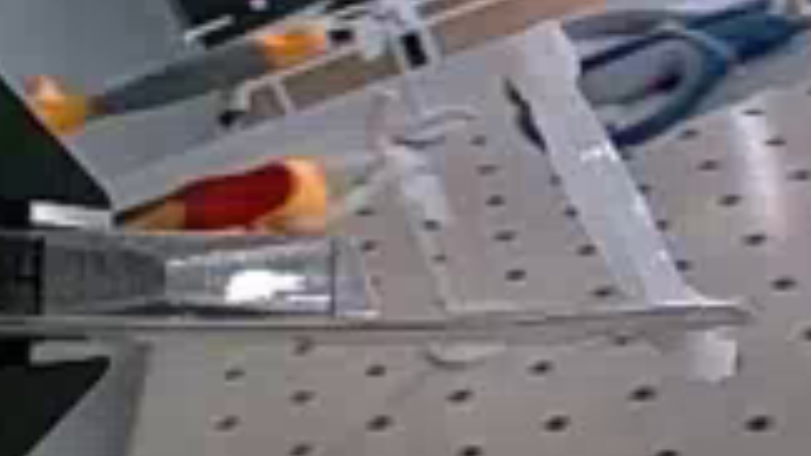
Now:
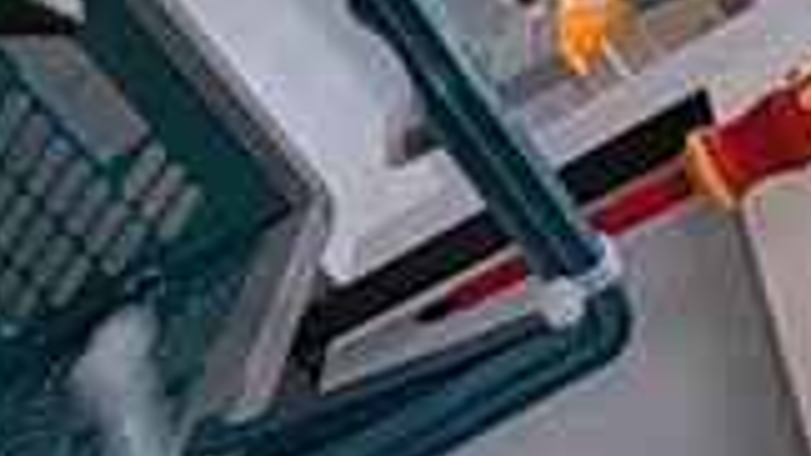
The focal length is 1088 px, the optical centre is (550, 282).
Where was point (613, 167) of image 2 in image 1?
hidden
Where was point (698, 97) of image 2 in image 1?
hidden
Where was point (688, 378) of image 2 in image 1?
out of view
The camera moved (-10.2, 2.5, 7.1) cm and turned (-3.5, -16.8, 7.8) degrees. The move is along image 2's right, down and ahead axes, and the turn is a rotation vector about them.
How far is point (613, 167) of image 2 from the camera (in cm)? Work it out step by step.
Same point in image 1: hidden, so can't triangulate
Depth ~ 54.3 cm
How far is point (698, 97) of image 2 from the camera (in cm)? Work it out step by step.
Same point in image 1: hidden, so can't triangulate
Depth ~ 52.5 cm
